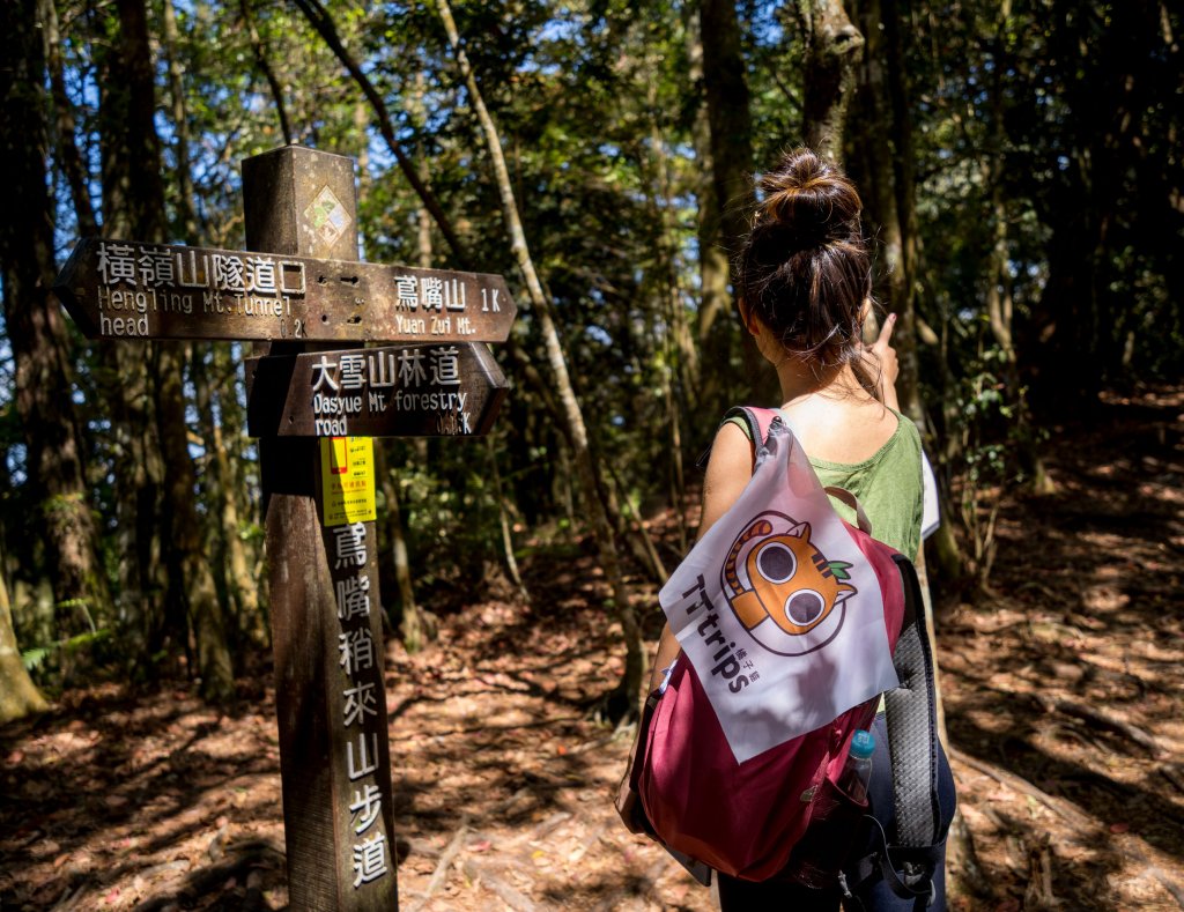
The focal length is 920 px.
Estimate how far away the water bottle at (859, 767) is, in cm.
154.8
